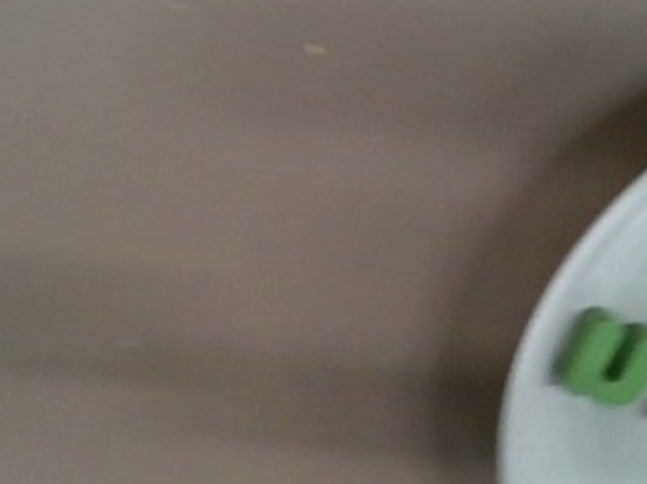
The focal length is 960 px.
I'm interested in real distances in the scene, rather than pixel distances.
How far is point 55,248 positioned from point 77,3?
0.208 ft

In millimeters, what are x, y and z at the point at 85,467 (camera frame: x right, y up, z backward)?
(-68, -65, -278)

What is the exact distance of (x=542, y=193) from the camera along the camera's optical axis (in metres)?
0.246

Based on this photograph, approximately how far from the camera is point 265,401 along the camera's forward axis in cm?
26.9

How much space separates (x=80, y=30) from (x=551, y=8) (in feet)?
0.372

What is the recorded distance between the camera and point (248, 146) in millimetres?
243

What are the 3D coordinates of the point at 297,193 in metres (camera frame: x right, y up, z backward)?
(-0.006, 0.012, -0.247)

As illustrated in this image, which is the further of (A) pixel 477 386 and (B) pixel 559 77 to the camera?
(A) pixel 477 386

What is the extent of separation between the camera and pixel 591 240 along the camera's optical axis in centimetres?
22.4

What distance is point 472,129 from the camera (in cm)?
24.0

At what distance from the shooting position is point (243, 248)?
0.253 meters

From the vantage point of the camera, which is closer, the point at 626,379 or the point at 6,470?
the point at 626,379

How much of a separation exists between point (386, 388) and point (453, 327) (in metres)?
0.026

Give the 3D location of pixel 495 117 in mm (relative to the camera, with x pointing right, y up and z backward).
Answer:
(43, 31, -239)

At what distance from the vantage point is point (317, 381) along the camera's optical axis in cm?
26.7

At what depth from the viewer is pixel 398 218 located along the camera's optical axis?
249mm

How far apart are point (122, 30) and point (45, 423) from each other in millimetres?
113

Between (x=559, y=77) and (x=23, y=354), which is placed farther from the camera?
(x=23, y=354)

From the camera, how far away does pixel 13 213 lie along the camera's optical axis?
0.817 feet

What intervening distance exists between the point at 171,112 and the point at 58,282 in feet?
0.185

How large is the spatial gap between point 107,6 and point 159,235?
5.9cm
